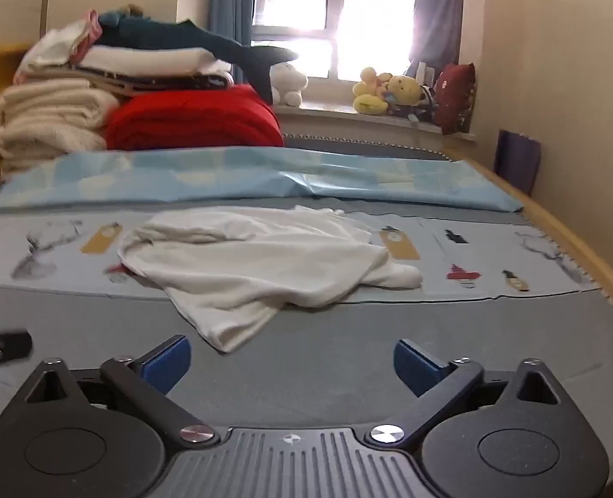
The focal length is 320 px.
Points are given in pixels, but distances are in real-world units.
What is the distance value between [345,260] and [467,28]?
5.469 ft

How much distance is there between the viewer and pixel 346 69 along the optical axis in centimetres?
207.6

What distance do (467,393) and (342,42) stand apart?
8.039ft

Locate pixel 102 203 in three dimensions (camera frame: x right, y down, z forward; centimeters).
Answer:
(-53.0, -12.6, 72.2)

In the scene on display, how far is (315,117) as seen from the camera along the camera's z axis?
4.578ft

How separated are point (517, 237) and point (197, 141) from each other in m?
0.94

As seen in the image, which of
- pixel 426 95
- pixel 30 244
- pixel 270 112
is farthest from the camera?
pixel 426 95

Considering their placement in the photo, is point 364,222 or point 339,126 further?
point 339,126

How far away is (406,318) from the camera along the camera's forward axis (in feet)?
1.44

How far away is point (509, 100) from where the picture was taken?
1291 millimetres

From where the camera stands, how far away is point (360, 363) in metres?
0.36

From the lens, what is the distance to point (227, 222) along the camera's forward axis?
0.57m

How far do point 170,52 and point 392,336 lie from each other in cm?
106.9

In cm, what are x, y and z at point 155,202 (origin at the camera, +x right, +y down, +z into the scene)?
(-37.0, -11.7, 73.7)

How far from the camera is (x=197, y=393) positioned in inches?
12.01

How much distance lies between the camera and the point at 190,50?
87.7 centimetres

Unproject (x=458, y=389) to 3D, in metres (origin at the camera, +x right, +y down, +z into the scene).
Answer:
(0.040, 0.036, 0.072)

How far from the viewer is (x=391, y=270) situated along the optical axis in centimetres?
52.6

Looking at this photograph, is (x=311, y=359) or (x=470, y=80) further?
(x=470, y=80)

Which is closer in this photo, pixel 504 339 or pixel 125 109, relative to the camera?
pixel 504 339

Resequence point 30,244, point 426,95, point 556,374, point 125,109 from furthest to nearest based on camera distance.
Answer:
point 426,95 > point 125,109 > point 30,244 > point 556,374

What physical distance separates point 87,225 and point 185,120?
0.43 metres

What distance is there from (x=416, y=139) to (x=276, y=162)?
2.844ft
